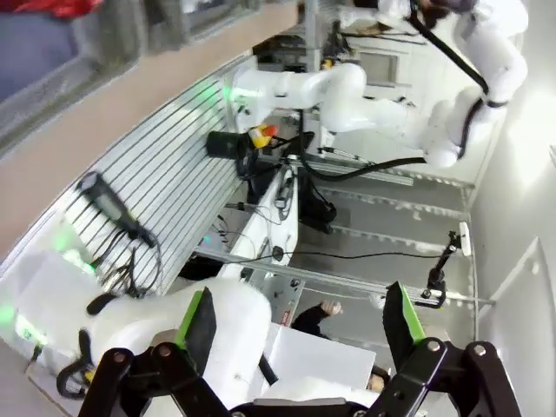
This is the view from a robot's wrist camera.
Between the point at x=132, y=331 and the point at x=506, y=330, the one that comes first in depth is the point at x=132, y=331.
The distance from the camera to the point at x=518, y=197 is 240 centimeters.
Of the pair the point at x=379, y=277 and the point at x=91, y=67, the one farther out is the point at x=379, y=277.
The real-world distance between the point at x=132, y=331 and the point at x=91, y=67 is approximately 32 centimeters.
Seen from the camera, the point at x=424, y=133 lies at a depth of 74 centimeters.
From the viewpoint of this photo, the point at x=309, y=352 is 71 centimeters away.
